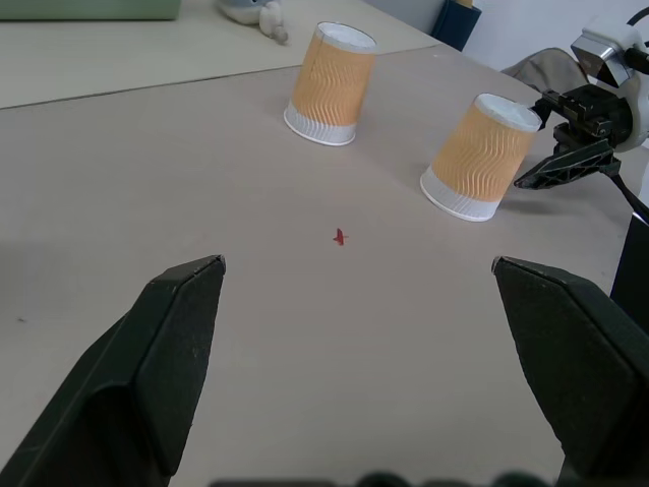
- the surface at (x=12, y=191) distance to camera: 232 millimetres
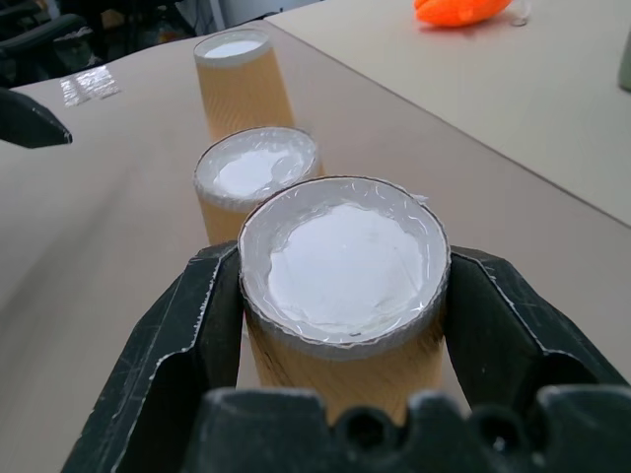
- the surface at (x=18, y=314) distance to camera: 234 millimetres
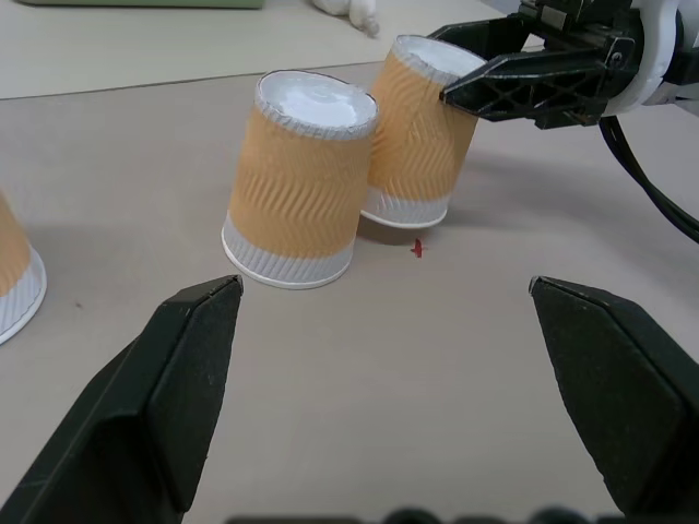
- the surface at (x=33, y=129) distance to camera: 260 millimetres
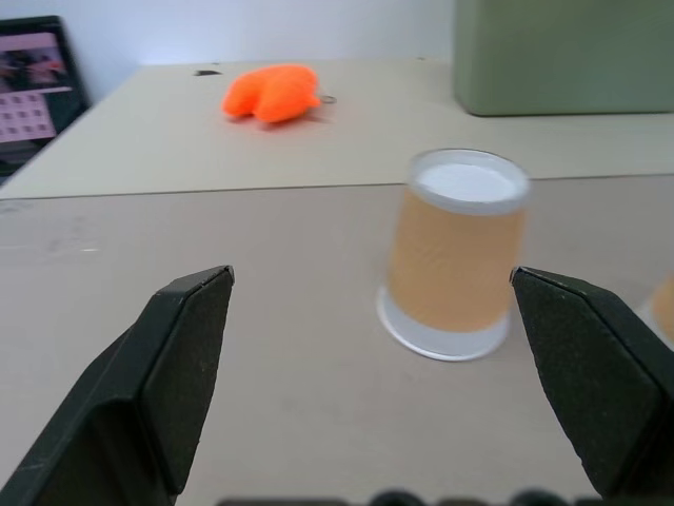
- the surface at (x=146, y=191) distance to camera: 363 millimetres
